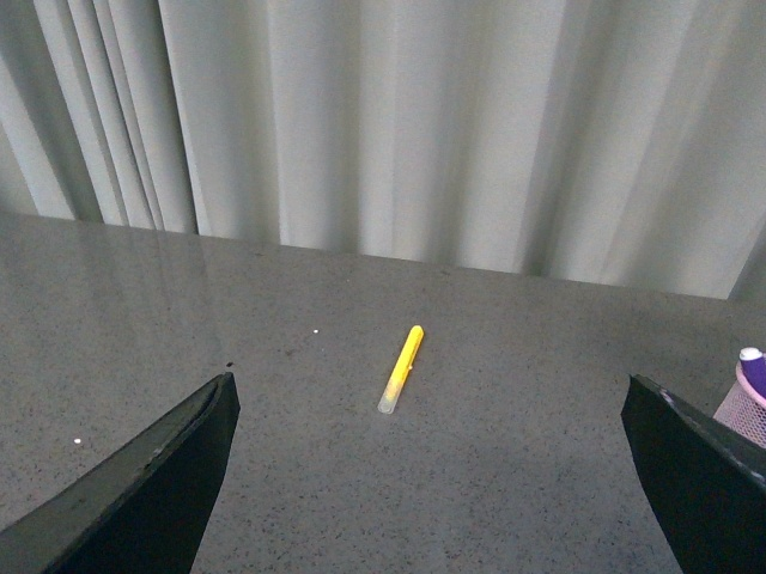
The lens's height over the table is 33.0 cm.
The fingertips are 25.9 cm off the table.
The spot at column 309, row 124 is 19.0 cm above the table.
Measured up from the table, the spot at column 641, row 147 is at 19.8 cm.
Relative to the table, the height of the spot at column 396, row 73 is 26.1 cm.
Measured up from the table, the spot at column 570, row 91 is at 25.2 cm.
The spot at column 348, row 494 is 0.0 cm above the table.
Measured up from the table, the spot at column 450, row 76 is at 26.0 cm.
